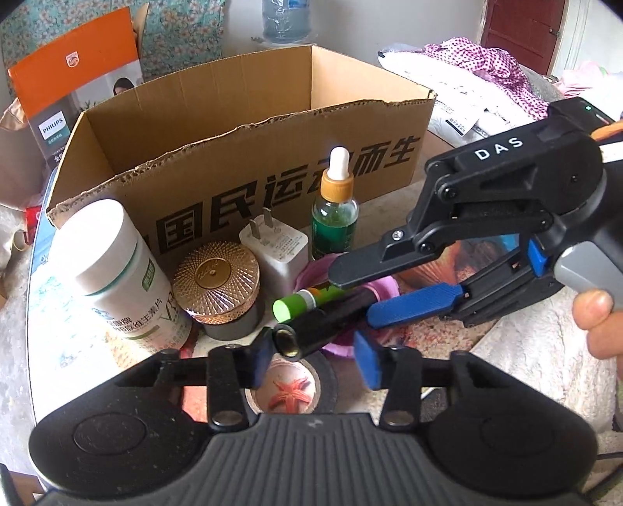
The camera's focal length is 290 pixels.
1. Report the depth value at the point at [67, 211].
About 118 mm
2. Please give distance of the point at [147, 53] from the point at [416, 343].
About 1720 mm
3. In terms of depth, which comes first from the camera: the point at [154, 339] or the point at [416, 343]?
The point at [154, 339]
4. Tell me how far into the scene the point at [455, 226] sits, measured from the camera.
About 100 mm
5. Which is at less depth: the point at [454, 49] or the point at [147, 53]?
The point at [454, 49]
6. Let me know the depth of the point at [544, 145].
About 75 mm
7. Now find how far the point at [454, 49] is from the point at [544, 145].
About 557 mm
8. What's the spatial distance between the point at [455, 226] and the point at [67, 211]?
About 193 mm
